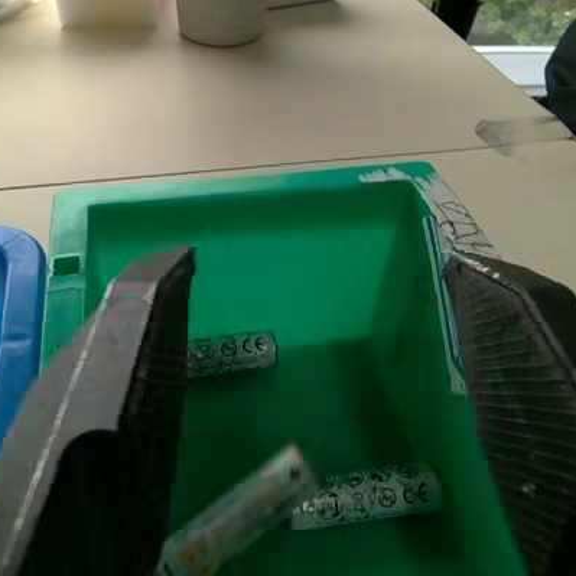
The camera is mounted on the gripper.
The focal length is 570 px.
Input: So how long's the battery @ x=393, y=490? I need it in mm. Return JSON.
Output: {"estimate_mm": 42}
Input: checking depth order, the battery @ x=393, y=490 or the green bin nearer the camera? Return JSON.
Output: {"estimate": "battery"}
